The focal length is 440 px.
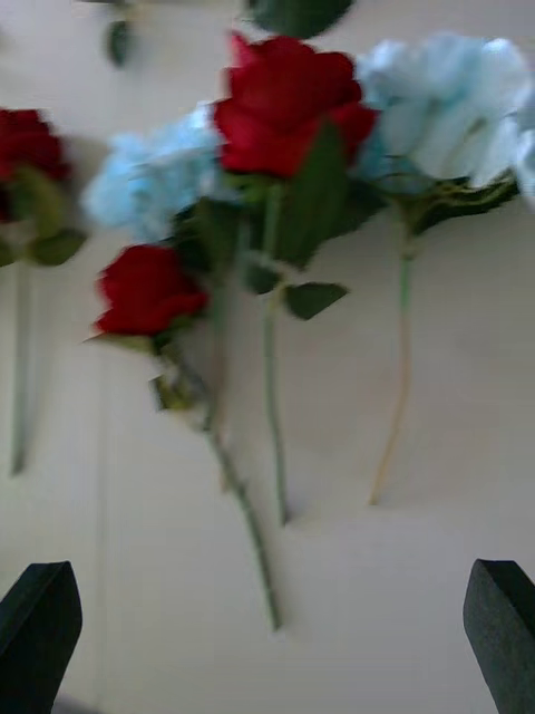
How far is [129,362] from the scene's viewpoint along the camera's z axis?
1.258 ft

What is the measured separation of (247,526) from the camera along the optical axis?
0.342 metres

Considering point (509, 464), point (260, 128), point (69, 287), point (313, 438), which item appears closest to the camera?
point (260, 128)

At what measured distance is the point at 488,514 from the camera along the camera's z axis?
28.3 cm

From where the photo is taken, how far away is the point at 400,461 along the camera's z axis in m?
0.303

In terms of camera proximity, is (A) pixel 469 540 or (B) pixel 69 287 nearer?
(A) pixel 469 540

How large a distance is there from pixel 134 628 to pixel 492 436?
0.338 m

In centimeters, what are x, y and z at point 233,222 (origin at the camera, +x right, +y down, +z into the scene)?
(-1.9, -9.0, 28.9)

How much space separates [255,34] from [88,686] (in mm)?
584

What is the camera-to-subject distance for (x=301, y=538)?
12.94 inches

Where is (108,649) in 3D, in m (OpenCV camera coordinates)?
(-0.139, 0.265, 0.394)

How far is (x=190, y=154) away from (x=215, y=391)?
17.4 centimetres

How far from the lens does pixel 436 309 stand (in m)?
0.295

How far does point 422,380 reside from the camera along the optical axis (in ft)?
0.977

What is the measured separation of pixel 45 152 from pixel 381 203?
287mm

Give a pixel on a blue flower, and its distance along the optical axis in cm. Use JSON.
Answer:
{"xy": [447, 102], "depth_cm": 23.4}

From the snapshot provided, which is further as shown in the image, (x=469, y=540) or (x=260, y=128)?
(x=469, y=540)

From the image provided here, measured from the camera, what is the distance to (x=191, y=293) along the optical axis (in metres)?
0.332
